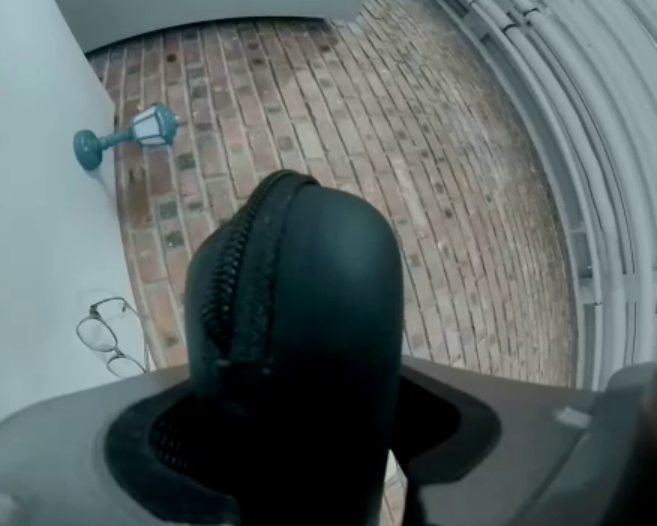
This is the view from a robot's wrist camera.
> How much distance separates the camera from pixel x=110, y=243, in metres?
0.305 metres
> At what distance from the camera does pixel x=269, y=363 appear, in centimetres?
6.4 centimetres
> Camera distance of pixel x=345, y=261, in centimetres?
6.9 centimetres
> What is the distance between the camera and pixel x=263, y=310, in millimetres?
65 millimetres
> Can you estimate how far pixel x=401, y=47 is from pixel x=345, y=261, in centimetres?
109.5 centimetres
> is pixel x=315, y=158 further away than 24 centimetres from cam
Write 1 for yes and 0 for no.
1
